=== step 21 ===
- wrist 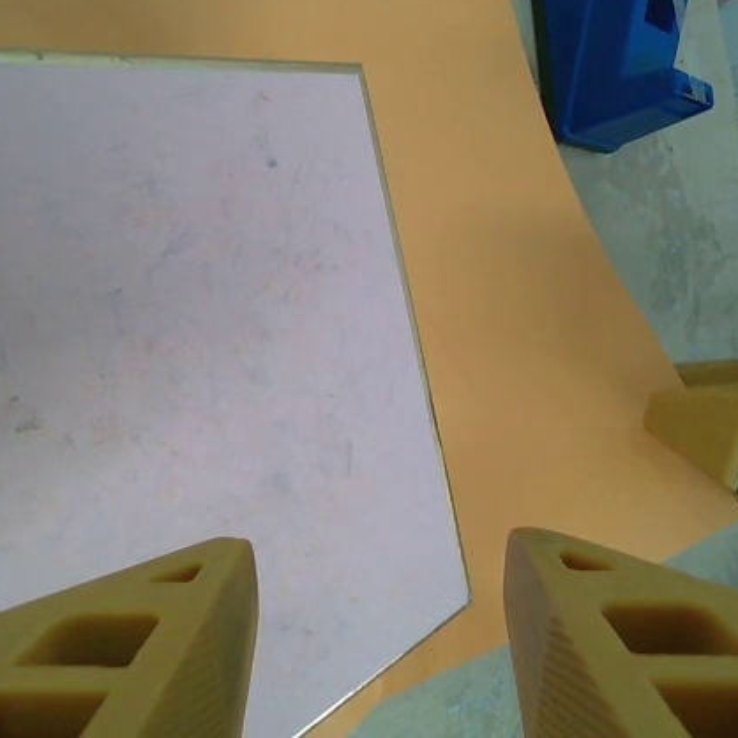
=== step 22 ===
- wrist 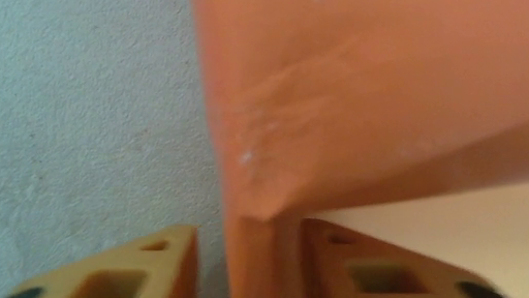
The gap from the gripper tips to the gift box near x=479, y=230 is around 6 centimeters.
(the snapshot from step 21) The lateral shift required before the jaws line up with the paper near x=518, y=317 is 7 centimeters right.
